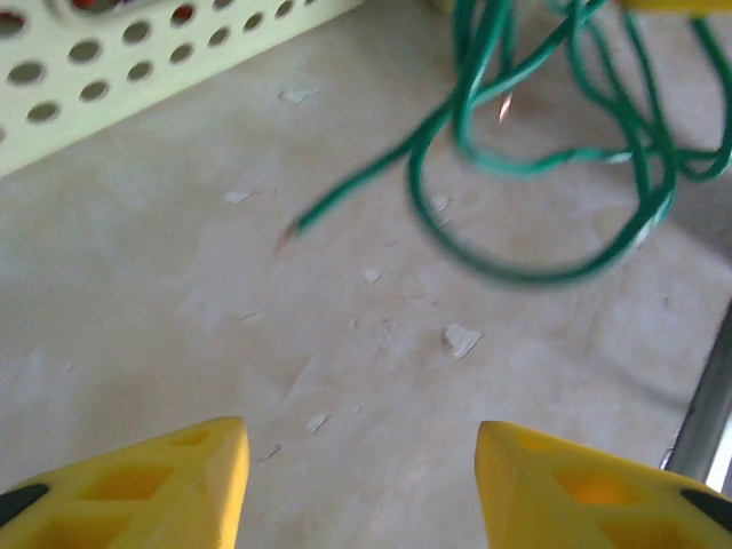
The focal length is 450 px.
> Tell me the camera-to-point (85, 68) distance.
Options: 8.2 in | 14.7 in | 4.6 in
4.6 in
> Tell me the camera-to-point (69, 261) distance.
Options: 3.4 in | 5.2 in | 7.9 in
5.2 in
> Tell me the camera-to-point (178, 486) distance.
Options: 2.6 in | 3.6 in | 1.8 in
2.6 in
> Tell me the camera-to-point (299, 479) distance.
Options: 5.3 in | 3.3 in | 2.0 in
5.3 in
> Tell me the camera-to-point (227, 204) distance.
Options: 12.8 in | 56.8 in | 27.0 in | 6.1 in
6.1 in
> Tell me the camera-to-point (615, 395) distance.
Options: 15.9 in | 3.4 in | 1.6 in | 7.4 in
7.4 in
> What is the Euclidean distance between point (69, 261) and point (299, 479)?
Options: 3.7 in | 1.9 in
3.7 in
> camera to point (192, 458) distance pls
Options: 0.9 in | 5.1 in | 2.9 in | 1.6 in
2.9 in
